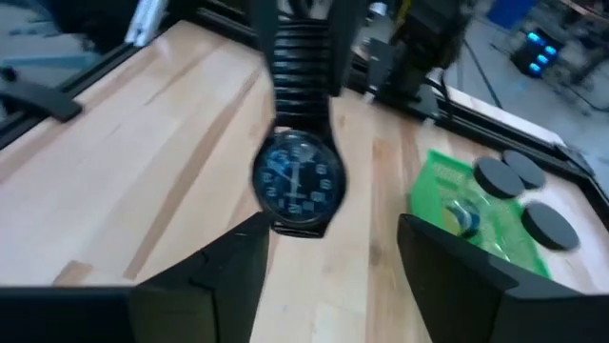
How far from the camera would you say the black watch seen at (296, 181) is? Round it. The camera is 11 cm from the black watch seen at (296, 181).
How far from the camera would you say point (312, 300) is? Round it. The camera is 25 cm from point (312, 300).
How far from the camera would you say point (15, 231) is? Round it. The camera is 21 cm from point (15, 231).
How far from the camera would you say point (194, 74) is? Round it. The camera is 39 cm from point (194, 74).
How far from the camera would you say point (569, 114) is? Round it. The camera is 345 cm from point (569, 114).
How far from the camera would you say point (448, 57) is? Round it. The camera is 43 cm from point (448, 57).
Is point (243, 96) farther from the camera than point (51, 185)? yes
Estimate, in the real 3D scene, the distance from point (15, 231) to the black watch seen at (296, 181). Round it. About 22 cm.
